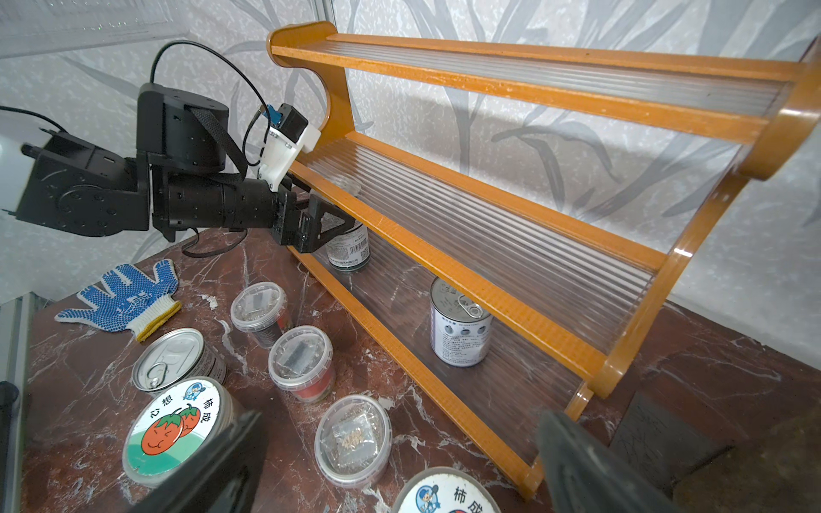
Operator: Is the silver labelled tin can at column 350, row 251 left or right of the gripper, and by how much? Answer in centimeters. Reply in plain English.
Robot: Lining my fingers up with the silver labelled tin can at column 350, row 251 takes a sideways move of 8.2 centimeters left.
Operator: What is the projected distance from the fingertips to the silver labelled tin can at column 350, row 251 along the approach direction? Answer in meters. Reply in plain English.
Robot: Along where the gripper points, the separation between its tips and the silver labelled tin can at column 350, row 251 is 0.344 meters.
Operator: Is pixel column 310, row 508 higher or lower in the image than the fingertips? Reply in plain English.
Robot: In the image, pixel column 310, row 508 appears lower than the fingertips.
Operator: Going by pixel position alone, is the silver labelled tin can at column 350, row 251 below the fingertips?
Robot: No.
